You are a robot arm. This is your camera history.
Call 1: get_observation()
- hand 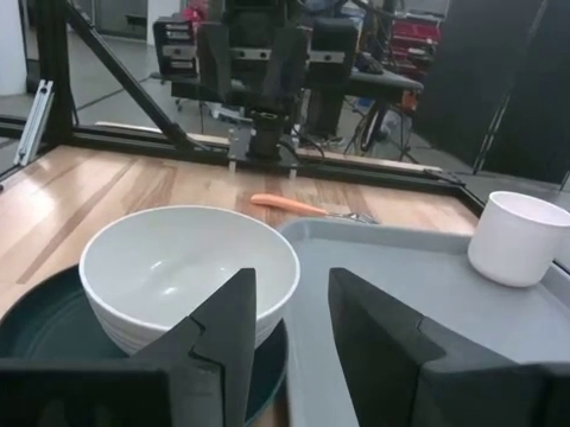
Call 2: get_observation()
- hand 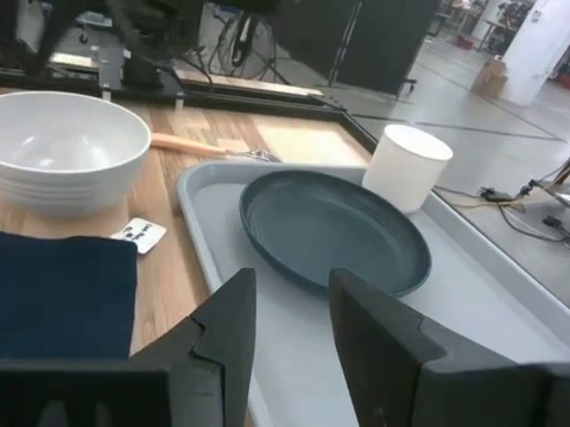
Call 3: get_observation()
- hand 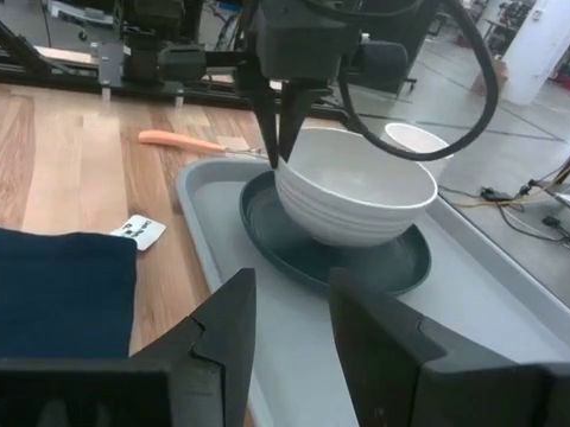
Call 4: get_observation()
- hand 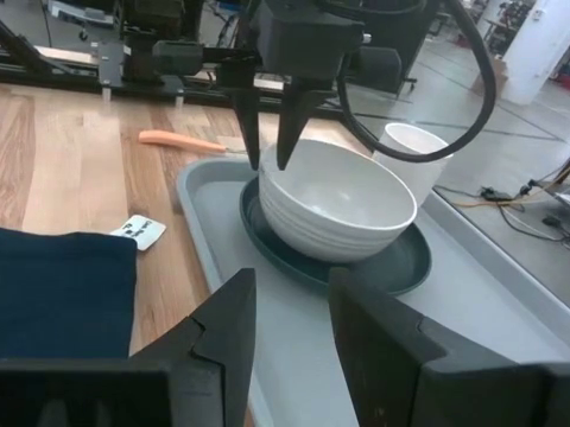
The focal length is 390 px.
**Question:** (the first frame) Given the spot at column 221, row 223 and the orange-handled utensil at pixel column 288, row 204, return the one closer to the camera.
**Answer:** spot at column 221, row 223

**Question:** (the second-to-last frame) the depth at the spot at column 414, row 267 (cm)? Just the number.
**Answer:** 38.7

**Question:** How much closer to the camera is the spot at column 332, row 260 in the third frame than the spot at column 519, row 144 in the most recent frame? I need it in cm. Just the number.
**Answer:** 380.9

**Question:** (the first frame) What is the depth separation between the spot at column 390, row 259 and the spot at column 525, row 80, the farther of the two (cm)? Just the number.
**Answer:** 311.2

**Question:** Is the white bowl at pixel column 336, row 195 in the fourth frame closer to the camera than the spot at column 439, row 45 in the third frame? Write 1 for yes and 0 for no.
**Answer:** 1

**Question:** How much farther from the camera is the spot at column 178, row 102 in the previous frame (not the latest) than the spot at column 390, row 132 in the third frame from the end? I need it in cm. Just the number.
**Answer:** 9.9

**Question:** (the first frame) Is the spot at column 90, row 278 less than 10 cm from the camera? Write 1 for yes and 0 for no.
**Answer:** 0

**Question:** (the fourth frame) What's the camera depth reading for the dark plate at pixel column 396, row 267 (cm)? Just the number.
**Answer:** 39.1

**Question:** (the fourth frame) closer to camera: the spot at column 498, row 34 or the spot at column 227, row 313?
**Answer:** spot at column 227, row 313

